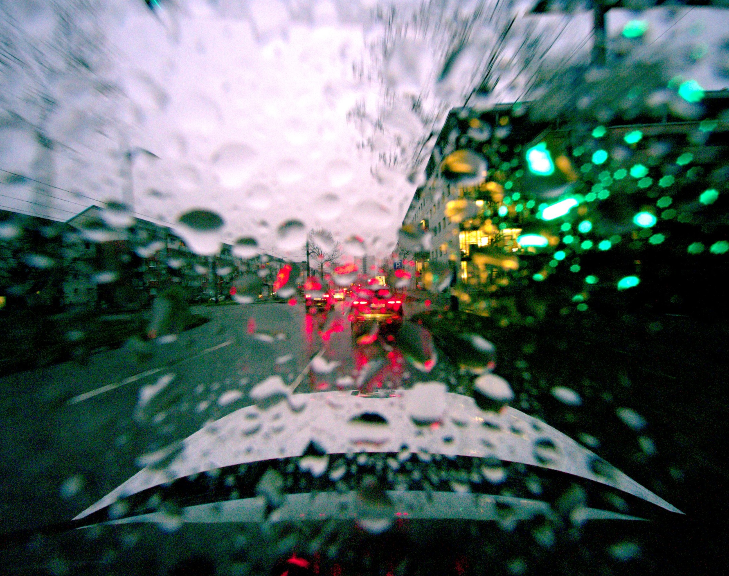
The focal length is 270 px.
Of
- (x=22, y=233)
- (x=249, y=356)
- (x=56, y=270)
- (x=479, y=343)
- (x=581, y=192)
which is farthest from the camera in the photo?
(x=22, y=233)

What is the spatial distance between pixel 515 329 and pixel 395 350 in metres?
3.54

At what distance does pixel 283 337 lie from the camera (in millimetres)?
8705

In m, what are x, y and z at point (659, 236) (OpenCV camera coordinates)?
(33.07, -5.57, 31.14)

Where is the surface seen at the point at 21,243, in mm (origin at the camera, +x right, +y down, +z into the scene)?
(-48102, -5793, 37720)

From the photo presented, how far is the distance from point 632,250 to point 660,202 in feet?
19.4

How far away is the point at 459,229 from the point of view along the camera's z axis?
104 feet

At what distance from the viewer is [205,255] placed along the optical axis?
230 feet

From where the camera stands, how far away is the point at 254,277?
44.4 meters

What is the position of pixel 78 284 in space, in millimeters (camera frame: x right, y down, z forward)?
(-47795, -275, 44827)

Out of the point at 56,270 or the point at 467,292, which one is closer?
the point at 467,292

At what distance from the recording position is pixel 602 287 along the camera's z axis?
1353cm

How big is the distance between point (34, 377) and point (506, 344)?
8.98 meters

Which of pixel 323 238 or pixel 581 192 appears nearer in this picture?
pixel 581 192

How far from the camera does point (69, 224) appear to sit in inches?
1874

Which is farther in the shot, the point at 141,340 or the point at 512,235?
the point at 512,235

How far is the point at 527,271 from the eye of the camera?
103 feet

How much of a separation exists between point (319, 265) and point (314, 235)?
213 inches

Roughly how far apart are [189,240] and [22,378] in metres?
70.0

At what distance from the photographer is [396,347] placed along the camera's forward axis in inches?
345

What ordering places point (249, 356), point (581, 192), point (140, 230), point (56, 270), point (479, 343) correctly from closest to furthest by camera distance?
1. point (581, 192)
2. point (479, 343)
3. point (249, 356)
4. point (56, 270)
5. point (140, 230)

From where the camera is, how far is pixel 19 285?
33251mm

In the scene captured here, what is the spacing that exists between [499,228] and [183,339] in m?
9.78
